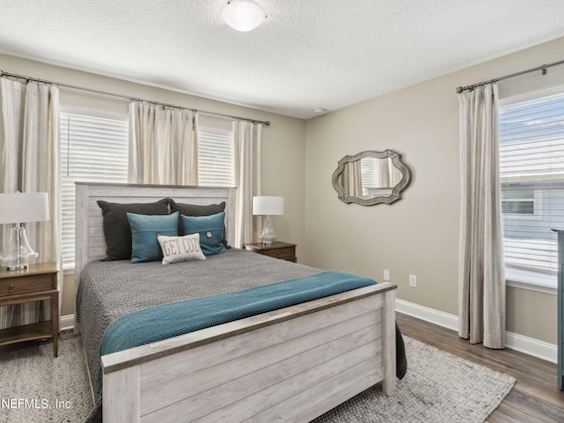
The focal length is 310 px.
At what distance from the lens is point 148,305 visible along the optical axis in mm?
1544

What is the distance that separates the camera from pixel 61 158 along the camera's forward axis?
290 centimetres

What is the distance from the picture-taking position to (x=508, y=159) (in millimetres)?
2727

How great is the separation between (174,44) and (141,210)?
1486 millimetres

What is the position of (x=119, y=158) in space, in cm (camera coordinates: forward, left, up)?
(318, 169, 56)

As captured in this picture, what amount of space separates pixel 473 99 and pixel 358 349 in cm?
243

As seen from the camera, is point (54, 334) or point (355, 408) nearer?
point (355, 408)

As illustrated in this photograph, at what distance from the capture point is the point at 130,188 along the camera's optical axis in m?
3.07

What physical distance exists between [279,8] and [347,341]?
2131 mm

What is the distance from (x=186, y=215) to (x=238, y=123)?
1.51 meters

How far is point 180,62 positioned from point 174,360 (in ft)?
8.52

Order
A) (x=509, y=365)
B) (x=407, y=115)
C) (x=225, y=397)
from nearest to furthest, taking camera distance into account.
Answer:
(x=225, y=397) → (x=509, y=365) → (x=407, y=115)

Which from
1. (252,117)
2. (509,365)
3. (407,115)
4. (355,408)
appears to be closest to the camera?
(355,408)

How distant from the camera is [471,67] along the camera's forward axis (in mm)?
2890

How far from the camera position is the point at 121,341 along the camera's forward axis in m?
1.18

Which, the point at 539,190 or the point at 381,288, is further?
the point at 539,190

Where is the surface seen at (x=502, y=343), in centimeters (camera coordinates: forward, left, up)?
(259, -183, -110)

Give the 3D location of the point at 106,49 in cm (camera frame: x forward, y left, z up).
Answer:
(255, 146, 135)

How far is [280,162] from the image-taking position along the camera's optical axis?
14.6 ft

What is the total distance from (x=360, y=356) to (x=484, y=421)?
2.44 feet

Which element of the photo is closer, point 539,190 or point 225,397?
point 225,397

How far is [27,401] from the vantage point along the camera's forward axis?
1.85 m

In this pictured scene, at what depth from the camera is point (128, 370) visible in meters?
1.04
